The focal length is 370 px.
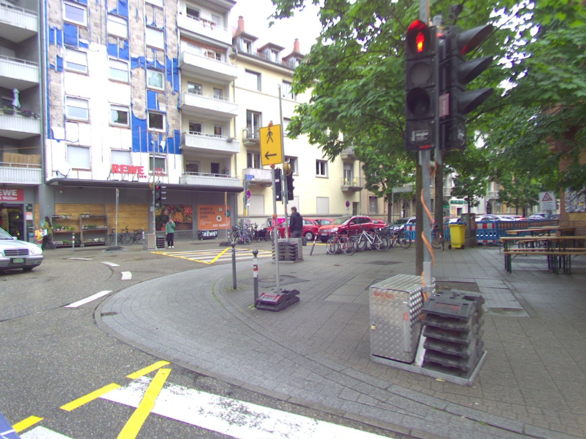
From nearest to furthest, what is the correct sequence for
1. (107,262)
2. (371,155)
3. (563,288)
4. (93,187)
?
(563,288) < (107,262) < (371,155) < (93,187)

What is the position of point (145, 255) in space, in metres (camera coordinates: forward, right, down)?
(16.02, -6.59, 1.58)

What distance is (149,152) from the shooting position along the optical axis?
2350 centimetres

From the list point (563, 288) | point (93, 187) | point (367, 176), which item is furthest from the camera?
point (367, 176)

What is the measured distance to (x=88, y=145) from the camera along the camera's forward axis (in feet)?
68.9

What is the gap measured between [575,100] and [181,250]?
16993 millimetres

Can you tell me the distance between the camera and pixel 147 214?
23215 mm

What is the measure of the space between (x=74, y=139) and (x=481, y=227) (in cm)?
2194

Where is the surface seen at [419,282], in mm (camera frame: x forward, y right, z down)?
(8106, 2720, 1316)

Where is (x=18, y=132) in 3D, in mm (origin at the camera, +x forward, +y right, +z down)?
(18766, -14776, -4582)

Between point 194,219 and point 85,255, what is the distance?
9.45 m

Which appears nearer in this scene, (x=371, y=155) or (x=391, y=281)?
(x=391, y=281)

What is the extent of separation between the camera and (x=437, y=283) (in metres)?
7.79

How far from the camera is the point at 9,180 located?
60.7ft

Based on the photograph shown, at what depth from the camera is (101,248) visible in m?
20.1

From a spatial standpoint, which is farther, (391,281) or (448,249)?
(448,249)

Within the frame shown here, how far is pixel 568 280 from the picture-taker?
773cm

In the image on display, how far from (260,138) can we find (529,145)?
39.3 meters

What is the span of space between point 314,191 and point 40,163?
21.7 metres

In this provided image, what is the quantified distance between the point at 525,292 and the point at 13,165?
22.8 meters

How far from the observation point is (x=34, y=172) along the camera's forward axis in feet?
63.1

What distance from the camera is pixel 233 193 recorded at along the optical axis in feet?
85.1

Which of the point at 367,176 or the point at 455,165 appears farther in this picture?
the point at 367,176
